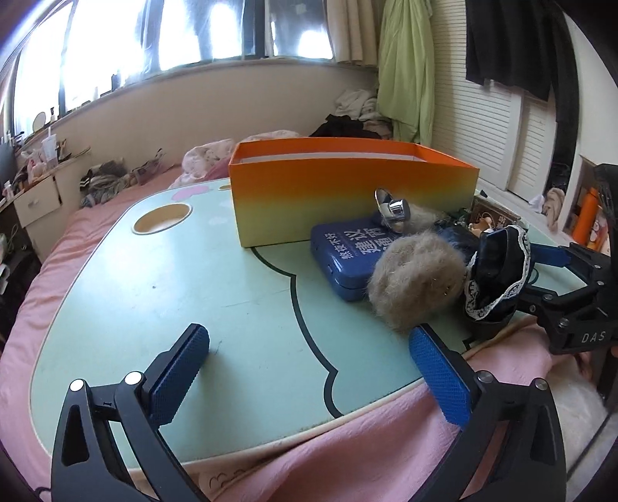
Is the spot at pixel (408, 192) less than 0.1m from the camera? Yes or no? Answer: no
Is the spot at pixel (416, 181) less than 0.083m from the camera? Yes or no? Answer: no
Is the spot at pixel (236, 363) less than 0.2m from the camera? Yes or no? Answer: yes
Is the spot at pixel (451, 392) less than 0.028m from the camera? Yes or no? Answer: no
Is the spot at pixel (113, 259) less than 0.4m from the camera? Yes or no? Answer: yes
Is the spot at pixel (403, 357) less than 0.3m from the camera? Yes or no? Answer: yes
